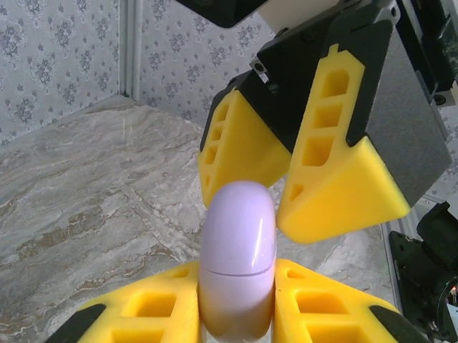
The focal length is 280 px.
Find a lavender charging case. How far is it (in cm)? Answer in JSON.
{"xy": [238, 250], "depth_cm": 6.8}
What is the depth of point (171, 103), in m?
0.82
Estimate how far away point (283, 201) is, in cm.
9.4
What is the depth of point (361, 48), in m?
0.09
